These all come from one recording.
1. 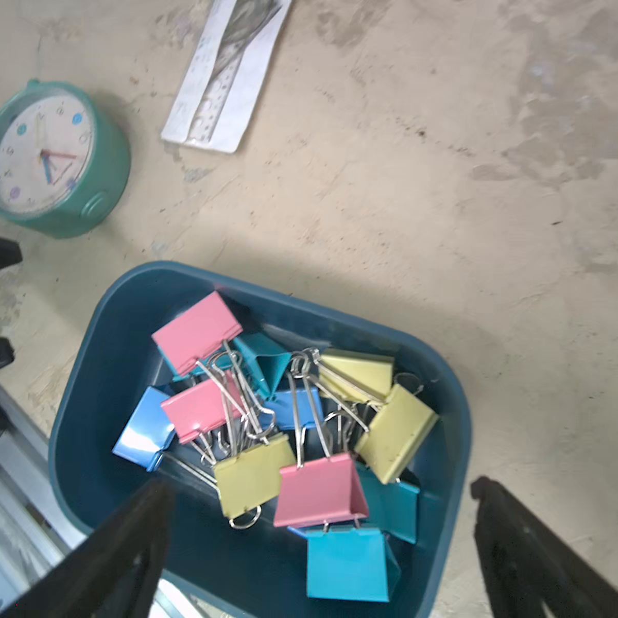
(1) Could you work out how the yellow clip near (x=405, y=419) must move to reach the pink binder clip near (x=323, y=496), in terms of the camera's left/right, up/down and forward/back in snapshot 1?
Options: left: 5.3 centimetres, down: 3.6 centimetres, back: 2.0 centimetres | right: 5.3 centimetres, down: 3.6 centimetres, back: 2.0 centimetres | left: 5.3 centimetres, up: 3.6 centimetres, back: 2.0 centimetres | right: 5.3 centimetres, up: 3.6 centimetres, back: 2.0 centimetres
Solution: left: 5.3 centimetres, down: 3.6 centimetres, back: 2.0 centimetres
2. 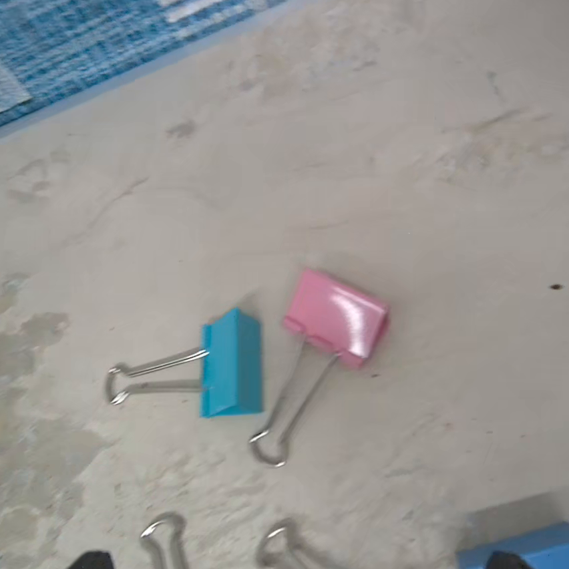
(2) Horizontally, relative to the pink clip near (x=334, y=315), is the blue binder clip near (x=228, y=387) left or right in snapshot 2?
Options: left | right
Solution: left
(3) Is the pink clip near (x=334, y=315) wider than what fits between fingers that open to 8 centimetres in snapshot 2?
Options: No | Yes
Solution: No
